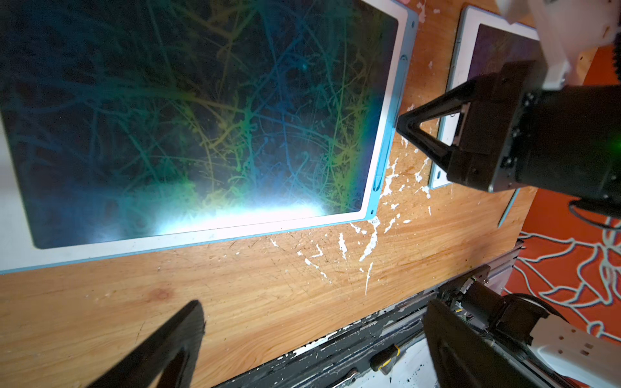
Q1. The blue-rimmed writing tablet at column 201, row 118: how far in front of the fingers, along the direction the hand points?
a) 8.0 cm
b) 4.4 cm
A1. a

Q2. Tell me the sideways distance I'd have to cover to line up with the blue-rimmed writing tablet at column 201, row 118.
a) 7.0 cm to the right
b) 7.0 cm to the left
A2. b

Q3. Vertically, in the gripper's view, how far is the blue-rimmed writing tablet at column 201, row 118 from the jaws' center line?
a) 6.3 cm up
b) 6.3 cm down
A3. a

